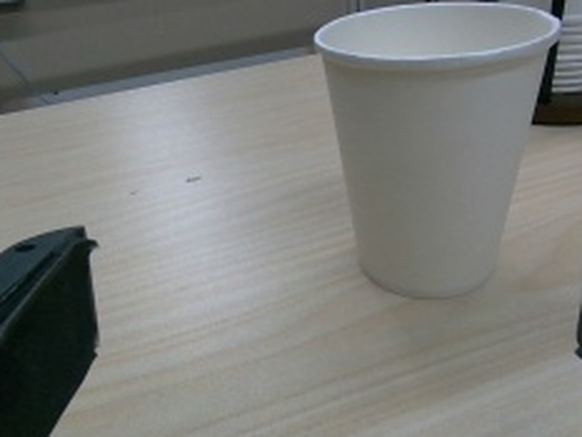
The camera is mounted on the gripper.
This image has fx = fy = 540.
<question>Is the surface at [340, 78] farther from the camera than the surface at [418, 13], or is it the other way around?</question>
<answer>surface at [418, 13]</answer>
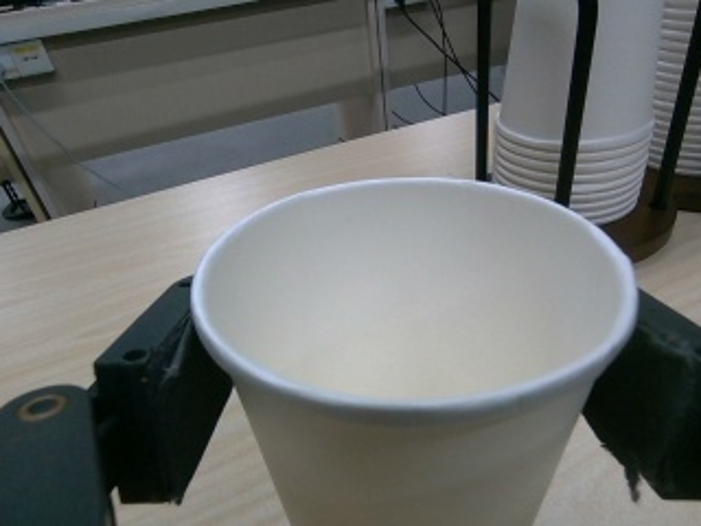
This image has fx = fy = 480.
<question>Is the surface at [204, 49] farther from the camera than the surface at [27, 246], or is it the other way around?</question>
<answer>surface at [204, 49]</answer>
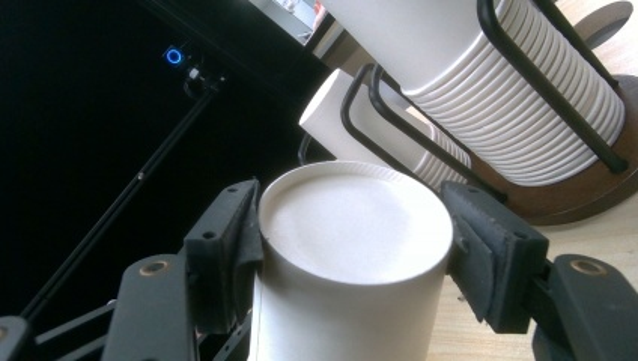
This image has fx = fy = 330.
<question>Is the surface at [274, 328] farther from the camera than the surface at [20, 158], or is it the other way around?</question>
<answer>surface at [20, 158]</answer>
